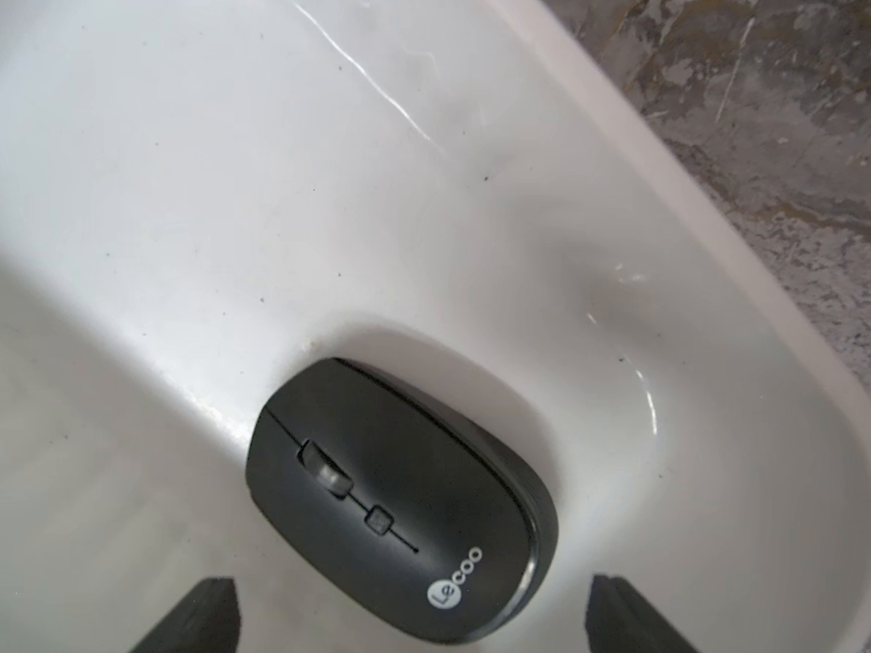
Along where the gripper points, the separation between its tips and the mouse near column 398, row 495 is 4.0 cm.
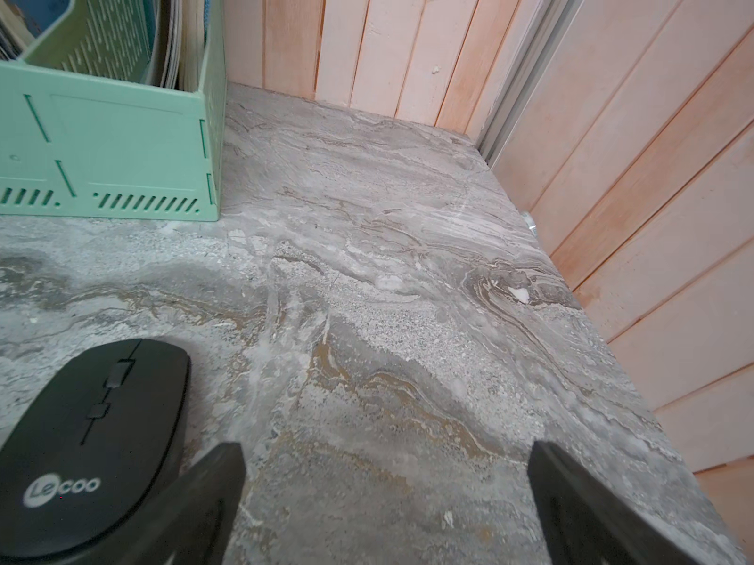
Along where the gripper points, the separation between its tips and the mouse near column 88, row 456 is 1.8 cm.
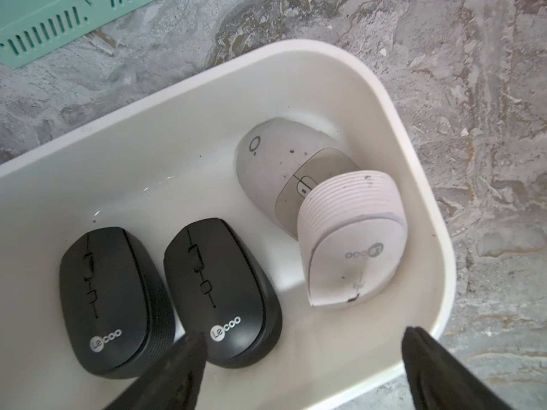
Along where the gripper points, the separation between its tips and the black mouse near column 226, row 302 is 4.3 cm.
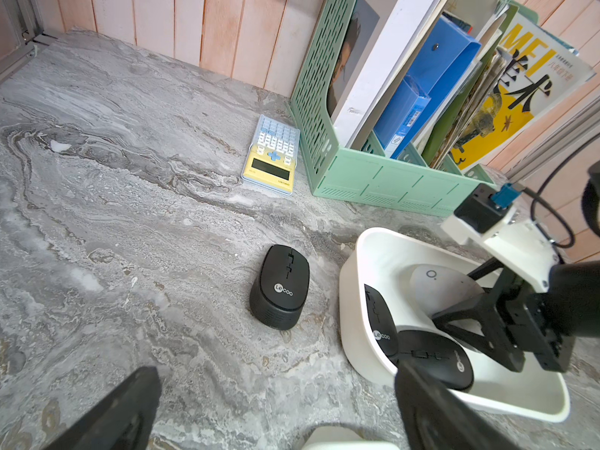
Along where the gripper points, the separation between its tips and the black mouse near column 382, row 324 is 13.4 cm.
